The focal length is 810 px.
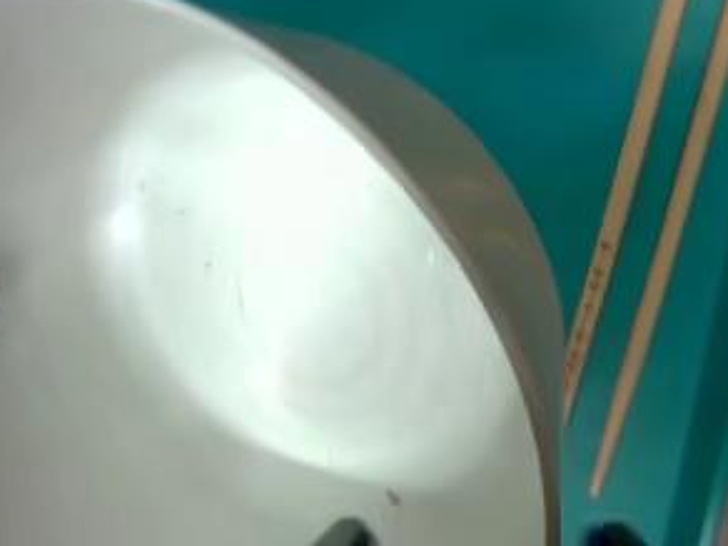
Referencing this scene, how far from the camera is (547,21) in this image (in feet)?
0.826

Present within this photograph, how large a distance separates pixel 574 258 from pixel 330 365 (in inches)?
5.33

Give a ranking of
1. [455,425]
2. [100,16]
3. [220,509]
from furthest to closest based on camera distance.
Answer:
1. [220,509]
2. [455,425]
3. [100,16]

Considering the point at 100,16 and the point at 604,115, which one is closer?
the point at 100,16

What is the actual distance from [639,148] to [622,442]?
0.330 feet

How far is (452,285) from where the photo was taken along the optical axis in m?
0.136

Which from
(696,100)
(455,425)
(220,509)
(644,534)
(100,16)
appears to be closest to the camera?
(100,16)

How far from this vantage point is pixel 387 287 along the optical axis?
142mm

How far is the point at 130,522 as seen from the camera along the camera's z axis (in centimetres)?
16.3

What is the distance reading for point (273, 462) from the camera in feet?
0.547

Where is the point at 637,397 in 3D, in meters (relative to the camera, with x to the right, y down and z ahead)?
(0.092, 0.042, 0.264)

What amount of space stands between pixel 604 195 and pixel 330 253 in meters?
0.139

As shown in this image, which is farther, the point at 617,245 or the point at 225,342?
the point at 617,245

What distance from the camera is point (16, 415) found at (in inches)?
6.24

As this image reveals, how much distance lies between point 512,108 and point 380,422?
5.67 inches

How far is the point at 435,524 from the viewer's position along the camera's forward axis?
0.148 meters

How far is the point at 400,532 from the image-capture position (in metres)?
0.153

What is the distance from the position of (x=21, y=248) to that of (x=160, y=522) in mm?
58

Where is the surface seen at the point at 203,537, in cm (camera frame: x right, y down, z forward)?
(-3.1, 5.2, 16.4)

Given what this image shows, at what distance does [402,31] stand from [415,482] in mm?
172

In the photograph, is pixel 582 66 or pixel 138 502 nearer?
pixel 138 502

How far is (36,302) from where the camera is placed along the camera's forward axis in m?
0.158

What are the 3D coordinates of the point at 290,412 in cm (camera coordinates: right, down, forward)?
(-1.4, 2.7, 16.2)
